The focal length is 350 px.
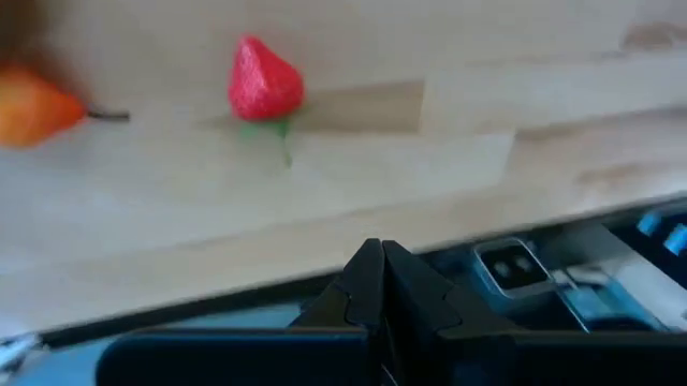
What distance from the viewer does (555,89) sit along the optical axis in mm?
213

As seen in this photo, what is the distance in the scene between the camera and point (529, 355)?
3.5 centimetres

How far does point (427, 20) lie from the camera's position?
0.548ft

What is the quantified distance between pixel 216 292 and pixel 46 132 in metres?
0.15

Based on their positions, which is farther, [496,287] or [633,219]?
[633,219]

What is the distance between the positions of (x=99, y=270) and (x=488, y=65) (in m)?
0.26

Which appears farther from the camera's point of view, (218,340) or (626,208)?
(626,208)

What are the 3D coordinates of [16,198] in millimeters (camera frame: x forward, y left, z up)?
(168, 161, -2)

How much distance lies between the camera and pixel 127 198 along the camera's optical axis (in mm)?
183

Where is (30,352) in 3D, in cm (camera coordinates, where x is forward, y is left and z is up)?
(21.8, 19.9, -9.9)

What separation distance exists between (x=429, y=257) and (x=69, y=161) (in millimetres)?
239

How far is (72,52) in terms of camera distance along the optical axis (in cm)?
13.7

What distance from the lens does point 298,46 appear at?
159mm

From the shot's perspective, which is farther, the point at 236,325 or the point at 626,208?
the point at 626,208

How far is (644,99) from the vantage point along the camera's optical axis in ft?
0.78

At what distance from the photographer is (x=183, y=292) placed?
23.7 centimetres

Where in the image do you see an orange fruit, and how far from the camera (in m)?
(31, 107), 0.123 m

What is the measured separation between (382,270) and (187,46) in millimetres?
129

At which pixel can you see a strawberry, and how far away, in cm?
(263, 79), 14.3 cm
